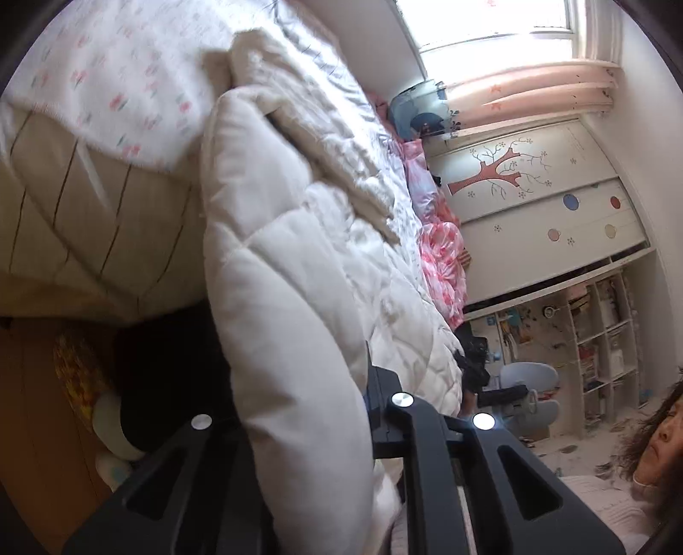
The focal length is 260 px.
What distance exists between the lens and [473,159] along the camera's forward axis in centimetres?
159.0

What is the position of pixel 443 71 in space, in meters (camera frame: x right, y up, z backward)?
(0.571, 1.198, -1.033)

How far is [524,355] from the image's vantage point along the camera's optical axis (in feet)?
5.450

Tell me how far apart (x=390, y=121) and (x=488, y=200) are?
2.795 ft

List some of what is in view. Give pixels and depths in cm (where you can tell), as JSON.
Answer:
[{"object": "wardrobe", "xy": [534, 188], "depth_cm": 134.8}, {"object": "flowered white sheet", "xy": [106, 77]}, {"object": "large cream quilted puffer coat", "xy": [290, 273]}]

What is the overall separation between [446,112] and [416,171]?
52.4 cm

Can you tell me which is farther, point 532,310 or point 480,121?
point 532,310

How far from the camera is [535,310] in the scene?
64.15 inches

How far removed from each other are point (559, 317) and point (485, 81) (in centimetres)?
170.6

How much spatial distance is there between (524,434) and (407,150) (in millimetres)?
1500

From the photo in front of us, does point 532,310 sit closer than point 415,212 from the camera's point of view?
No

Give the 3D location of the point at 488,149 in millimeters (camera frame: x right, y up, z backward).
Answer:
(1080, 989, -1527)

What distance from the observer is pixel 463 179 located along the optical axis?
1.623 meters

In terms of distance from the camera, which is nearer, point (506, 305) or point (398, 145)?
point (398, 145)

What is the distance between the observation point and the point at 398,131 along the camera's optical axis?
1282 mm

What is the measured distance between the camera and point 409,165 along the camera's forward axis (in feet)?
3.814

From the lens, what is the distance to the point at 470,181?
1.597 metres

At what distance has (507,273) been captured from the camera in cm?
142.6
